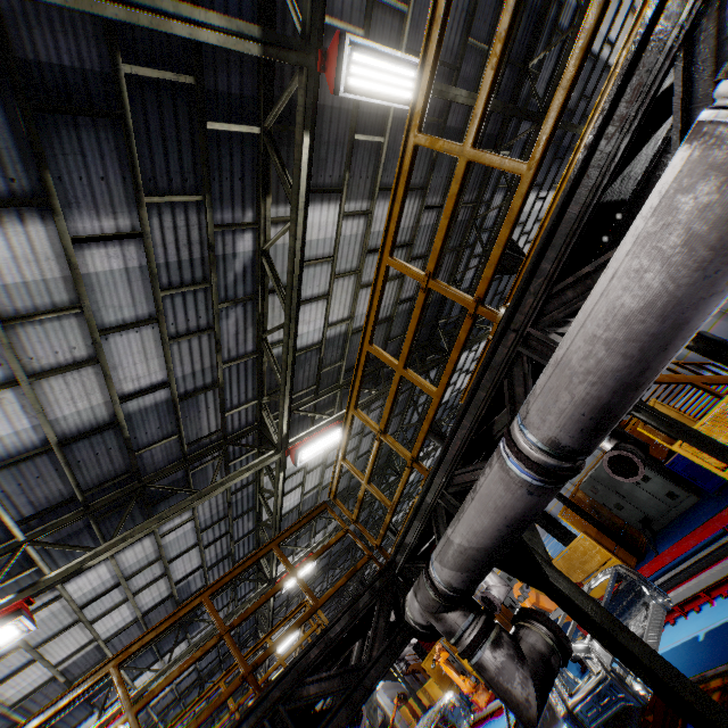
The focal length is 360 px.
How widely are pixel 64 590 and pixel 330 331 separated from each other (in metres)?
8.16

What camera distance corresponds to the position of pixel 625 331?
1.76 m

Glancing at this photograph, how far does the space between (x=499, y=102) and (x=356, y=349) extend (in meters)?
6.80

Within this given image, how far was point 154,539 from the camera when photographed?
9102 mm

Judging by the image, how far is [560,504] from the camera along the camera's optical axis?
97.3 feet

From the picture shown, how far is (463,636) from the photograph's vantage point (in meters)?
3.59

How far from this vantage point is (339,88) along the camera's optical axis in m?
4.54

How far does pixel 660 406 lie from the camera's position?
10.2m

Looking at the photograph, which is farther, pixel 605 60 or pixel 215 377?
pixel 605 60

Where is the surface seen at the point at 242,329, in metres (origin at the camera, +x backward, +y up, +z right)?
(-7.50, 0.71, -2.50)

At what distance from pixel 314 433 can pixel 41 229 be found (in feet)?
22.0

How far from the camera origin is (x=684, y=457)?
919cm

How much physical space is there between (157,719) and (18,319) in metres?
19.4

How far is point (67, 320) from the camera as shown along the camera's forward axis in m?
5.17

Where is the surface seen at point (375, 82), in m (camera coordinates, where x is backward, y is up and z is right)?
(-4.92, 3.80, 0.16)

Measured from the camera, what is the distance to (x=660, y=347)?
1.73m

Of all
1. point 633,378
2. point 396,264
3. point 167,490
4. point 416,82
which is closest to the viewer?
point 633,378

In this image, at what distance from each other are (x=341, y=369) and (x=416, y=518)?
6920mm

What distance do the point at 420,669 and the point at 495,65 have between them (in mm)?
45262

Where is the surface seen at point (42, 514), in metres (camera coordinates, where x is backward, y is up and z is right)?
(-6.46, -2.67, -5.70)

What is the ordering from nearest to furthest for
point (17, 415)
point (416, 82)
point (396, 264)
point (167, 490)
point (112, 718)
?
1. point (416, 82)
2. point (396, 264)
3. point (17, 415)
4. point (167, 490)
5. point (112, 718)

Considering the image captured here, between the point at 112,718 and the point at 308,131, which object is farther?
the point at 112,718

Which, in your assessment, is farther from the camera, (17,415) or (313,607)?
(17,415)
